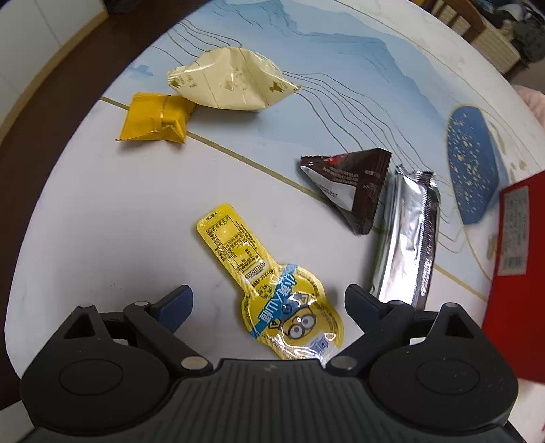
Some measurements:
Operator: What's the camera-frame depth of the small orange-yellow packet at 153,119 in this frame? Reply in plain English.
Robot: Somewhere near 15.2 centimeters.
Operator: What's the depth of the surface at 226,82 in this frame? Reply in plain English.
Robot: Somewhere near 14.3 centimeters.
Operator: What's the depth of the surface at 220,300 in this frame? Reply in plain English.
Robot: Somewhere near 15.8 centimeters.
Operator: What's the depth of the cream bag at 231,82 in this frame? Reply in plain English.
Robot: Somewhere near 14.3 centimeters.
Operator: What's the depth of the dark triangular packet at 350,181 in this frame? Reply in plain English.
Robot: Somewhere near 15.1 centimeters.
